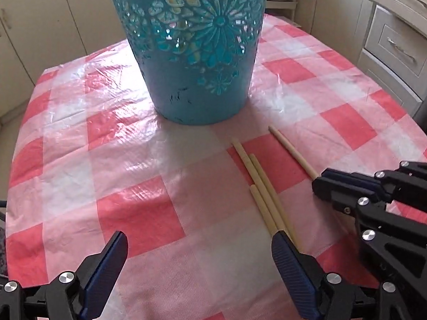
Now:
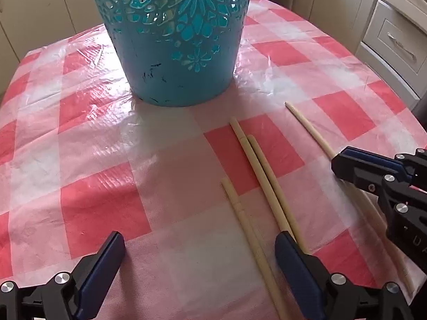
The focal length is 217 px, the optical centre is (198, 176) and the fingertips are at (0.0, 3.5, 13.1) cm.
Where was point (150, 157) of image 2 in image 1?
[180, 172]
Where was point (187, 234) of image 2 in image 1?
[217, 237]
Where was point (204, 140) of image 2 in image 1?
[227, 155]
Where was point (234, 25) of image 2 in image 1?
[250, 51]
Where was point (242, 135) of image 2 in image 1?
[258, 151]
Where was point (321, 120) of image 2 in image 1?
[328, 132]
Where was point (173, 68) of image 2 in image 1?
[198, 91]
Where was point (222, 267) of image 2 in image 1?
[248, 264]
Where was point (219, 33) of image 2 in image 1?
[237, 60]
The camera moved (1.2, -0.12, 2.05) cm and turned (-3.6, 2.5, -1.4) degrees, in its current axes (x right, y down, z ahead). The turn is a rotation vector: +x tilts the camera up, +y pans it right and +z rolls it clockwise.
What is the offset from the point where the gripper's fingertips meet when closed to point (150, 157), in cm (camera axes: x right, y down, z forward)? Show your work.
In image 1: (180, 172)
Lens distortion: small
Without the rotation = (180, 172) rotated by (3.6, -2.5, 1.4) degrees = (171, 158)
Disparity in x = 171 - 150 = 21 px
Pixels from centre = 171 - 198 = -27 px
Depth = (focal length * move right - pixels from centre * move ahead) / disparity = (217 * 1.2 - (-27) * 2.05) / 21 = (260.4 - (-55.35)) / 21 = 315.75 / 21 = 15.0 cm
Right of the camera = (x - centre x) * depth / focal length = (150 - 198) * 15.0 / 217 = -3.3 cm
Down from the camera = (y - centre y) * depth / focal length = (157 - 176) * 15.0 / 217 = -1.3 cm
Offset = (right, down, depth) - fingertips = (-3.3, -1.3, 15.0) - (0.0, 3.5, 13.1) = (-3.3, -4.8, 1.9) cm
Between the fingers? no
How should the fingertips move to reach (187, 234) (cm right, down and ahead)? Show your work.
In image 1: (217, 237)
Lens distortion: small
Without the rotation = (217, 237) rotated by (3.6, -2.5, 1.4) degrees = (206, 223)
Disparity in x = 206 - 187 = 19 px
Pixels from centre = 206 - 198 = 8 px
Depth = (focal length * move right - pixels from centre * move ahead) / disparity = (217 * 1.2 - 8 * 2.05) / 19 = (260.4 - 16.4) / 19 = 244 / 19 = 12.8 cm
Right of the camera = (x - centre x) * depth / focal length = (187 - 198) * 12.8 / 217 = -0.6 cm
Down from the camera = (y - centre y) * depth / focal length = (234 - 176) * 12.8 / 217 = 3.4 cm
Offset = (right, down, depth) - fingertips = (-0.6, 3.4, 12.8) - (0.0, 3.5, 13.1) = (-0.6, -0.1, -0.3) cm
Between the fingers? yes
